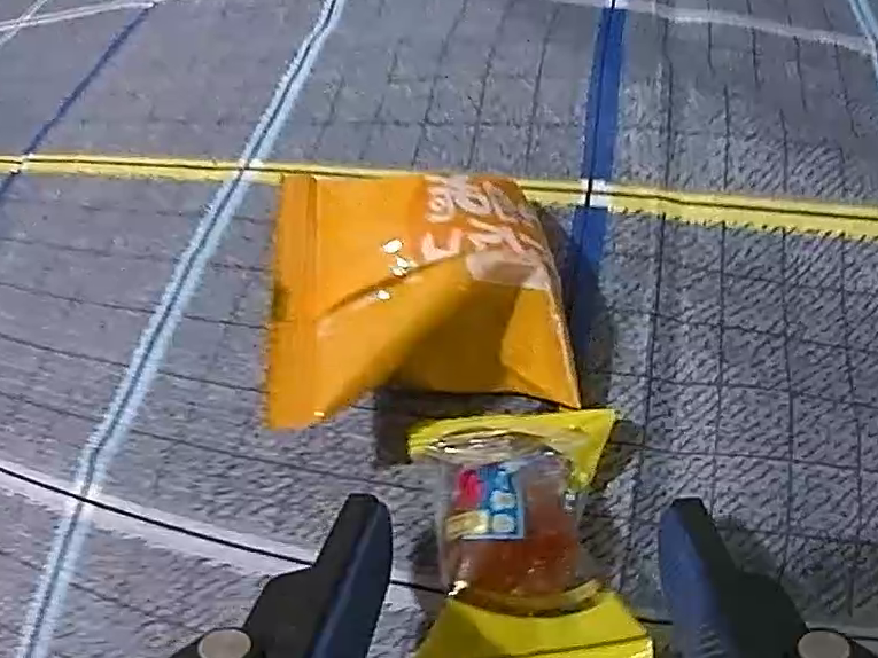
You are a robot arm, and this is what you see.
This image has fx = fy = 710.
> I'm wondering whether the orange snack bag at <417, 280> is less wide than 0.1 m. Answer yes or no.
Yes.
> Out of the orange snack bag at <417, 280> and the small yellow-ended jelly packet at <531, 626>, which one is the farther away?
The orange snack bag.
